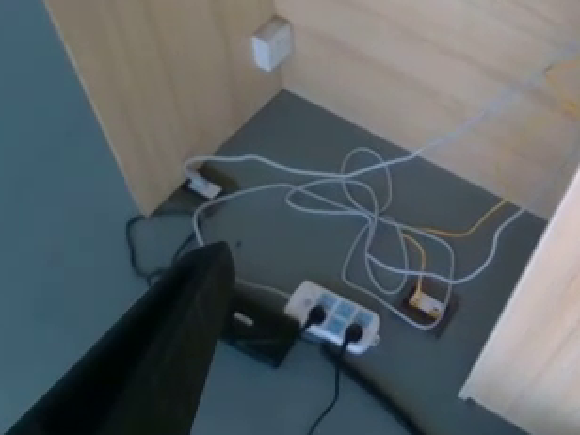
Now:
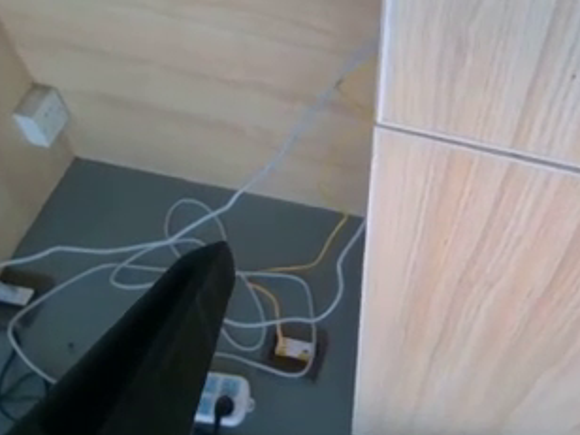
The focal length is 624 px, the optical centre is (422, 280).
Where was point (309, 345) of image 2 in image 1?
[441, 305]
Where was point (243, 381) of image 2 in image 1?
[376, 317]
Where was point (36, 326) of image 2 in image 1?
[215, 219]
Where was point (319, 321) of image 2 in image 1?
[456, 284]
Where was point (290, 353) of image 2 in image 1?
[422, 306]
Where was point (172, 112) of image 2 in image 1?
[382, 65]
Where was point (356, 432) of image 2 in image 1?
[466, 391]
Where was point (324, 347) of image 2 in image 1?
[455, 309]
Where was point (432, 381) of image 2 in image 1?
[567, 349]
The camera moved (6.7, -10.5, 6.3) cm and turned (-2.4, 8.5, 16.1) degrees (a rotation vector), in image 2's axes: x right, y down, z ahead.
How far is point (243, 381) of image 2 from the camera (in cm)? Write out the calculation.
Same point in image 1: (376, 317)
Lens distortion: small
Without the rotation = (376, 317) rotated by (2.4, -8.5, -16.1) degrees = (291, 316)
Shift in y = 316 − 381 = -65 px
Pixels from centre = 316 − 280 = 36 px
Depth = (focal length × move down − pixels from centre × move ahead) ÷ shift = (624 × (-10.5) − 36 × 6.3) ÷ (-65) = (-6552 − 226.8) ÷ (-65) = -6778.8 ÷ (-65) = 104.3 cm
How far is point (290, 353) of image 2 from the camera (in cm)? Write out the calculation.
Same point in image 1: (422, 306)
Lens distortion: small
Without the rotation = (422, 306) rotated by (2.4, -8.5, -16.1) degrees = (334, 292)
Shift in y = 292 − 353 = -61 px
Pixels from centre = 292 − 280 = 12 px
Depth = (focal length × move down − pixels from centre × move ahead) ÷ shift = (624 × (-10.5) − 12 × 6.3) ÷ (-61) = (-6552 − 75.6) ÷ (-61) = -6627.6 ÷ (-61) = 108.6 cm
